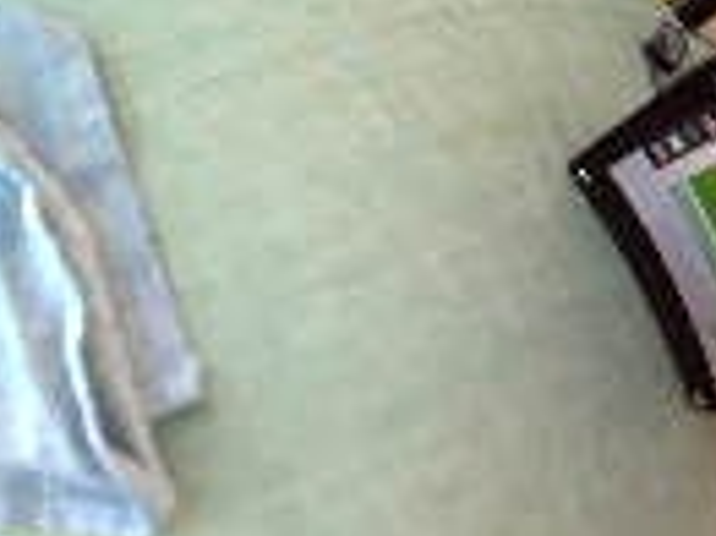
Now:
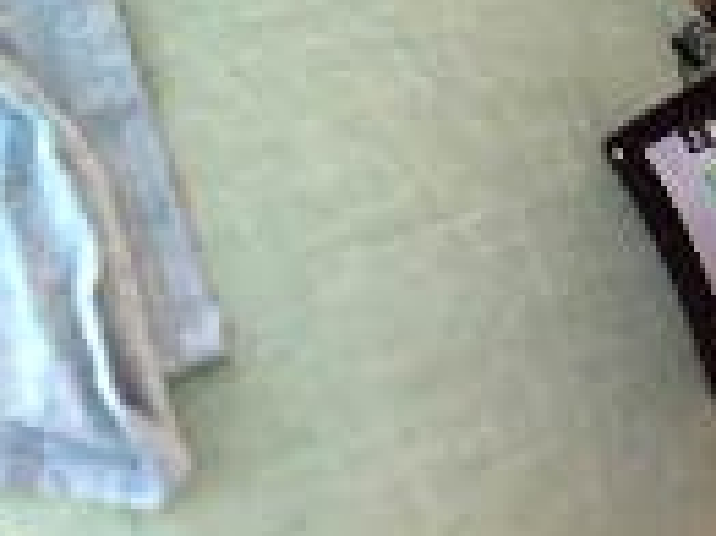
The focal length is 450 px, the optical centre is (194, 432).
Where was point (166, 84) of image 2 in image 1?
[143, 139]
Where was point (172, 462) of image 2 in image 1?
[158, 500]
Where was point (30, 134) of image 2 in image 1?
[16, 196]
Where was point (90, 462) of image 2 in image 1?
[84, 501]
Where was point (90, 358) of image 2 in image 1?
[79, 408]
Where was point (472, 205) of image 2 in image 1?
[438, 240]
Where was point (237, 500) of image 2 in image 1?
[223, 533]
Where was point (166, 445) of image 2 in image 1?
[153, 485]
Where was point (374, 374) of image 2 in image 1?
[346, 411]
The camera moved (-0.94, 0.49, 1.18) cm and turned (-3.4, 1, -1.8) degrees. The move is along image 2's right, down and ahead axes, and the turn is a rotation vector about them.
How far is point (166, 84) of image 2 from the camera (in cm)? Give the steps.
Same point in image 1: (143, 139)
Lens distortion: too large to triangulate
Depth by eye ≈ 14.7 cm
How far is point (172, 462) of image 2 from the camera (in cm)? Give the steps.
Same point in image 1: (158, 500)
Lens distortion: small
Corrected for the turn = (158, 500) rotated by (3.4, -1, 1.8) degrees = (149, 472)
Shift in x = 149 - 172 = -23 px
Pixels from centre = 149 - 194 = -45 px
Depth = (focal length · move right - pixels from centre · move ahead) / shift = (450 · (-0.94) - (-45) · 1.18) / (-23) = (-423 - (-53.1)) / (-23) = -369.9 / (-23) = 16.1 cm
